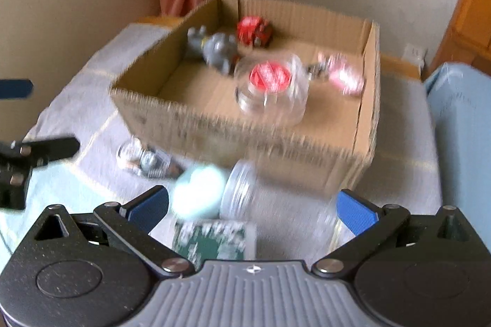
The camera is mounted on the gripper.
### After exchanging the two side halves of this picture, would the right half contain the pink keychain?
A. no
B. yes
A.

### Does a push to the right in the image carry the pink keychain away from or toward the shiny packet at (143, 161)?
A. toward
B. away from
B.

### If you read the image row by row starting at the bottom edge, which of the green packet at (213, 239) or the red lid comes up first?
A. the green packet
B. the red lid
A.

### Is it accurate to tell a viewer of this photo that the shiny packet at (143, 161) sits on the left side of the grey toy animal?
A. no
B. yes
B.

